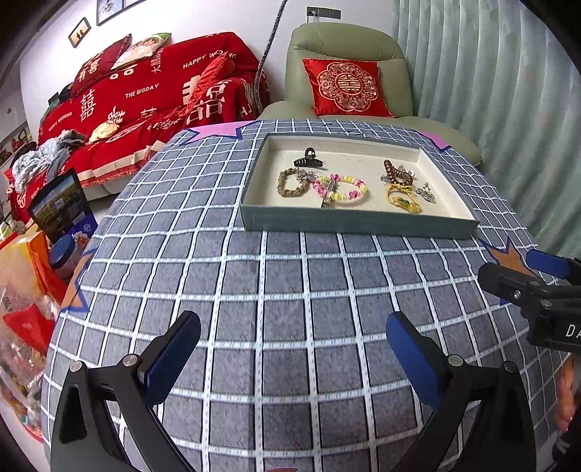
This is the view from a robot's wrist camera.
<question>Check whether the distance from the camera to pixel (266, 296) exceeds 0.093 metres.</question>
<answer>yep</answer>
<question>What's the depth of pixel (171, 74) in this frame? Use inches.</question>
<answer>About 40.1 inches.</answer>
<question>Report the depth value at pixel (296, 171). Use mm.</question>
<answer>Roughly 307 millimetres.</answer>
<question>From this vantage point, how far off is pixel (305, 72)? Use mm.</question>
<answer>Pixel (305, 72) sits about 925 millimetres away.</answer>
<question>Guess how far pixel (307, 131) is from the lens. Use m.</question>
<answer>Roughly 0.442 metres from the viewpoint.</answer>
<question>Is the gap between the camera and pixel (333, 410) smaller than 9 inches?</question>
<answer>yep</answer>
